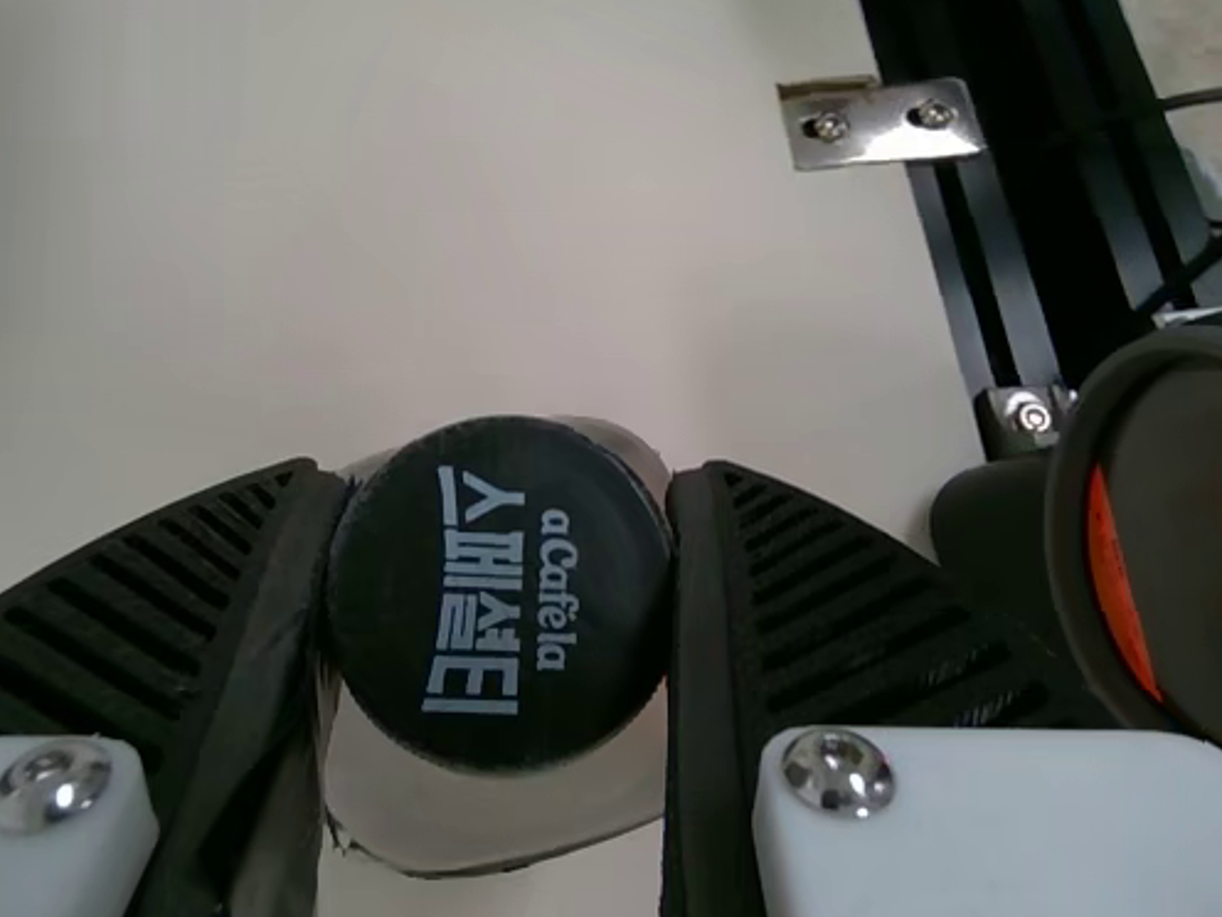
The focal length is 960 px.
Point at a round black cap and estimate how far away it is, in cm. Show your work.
Location: (501, 568)
Endpoints: (498, 417), (498, 770)
Apparent span = 770 - 417 = 353 px
Real span ≈ 3.8 cm
Distance = focal length * real span / apparent span = 960 * 3.8 / 353 = 10.3 cm
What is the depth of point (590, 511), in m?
0.108
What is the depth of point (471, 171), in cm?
34.8
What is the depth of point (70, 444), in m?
0.314
